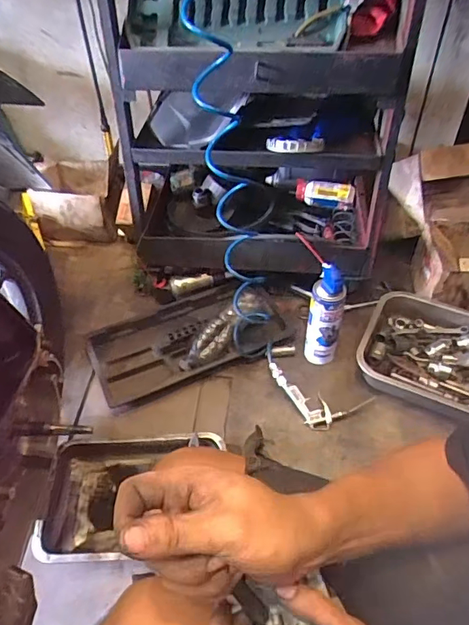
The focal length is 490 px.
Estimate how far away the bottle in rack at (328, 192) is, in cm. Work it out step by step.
Endpoints: (295, 191), (354, 197)
Real span: about 15.5 cm
Span in pixels = sqrt((354 - 295)^2 + (197 - 191)^2) = 59 px
Depth = focal length * real span / span in pixels = 490 * 15.5 / 59 = 128.7 cm
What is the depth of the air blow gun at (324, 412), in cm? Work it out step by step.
Endpoints: (267, 364), (372, 402)
Real span: about 22.9 cm
Span in pixels = sqrt((372 - 267)^2 + (402 - 364)^2) = 112 px
Depth = focal length * real span / span in pixels = 490 * 22.9 / 112 = 100.2 cm
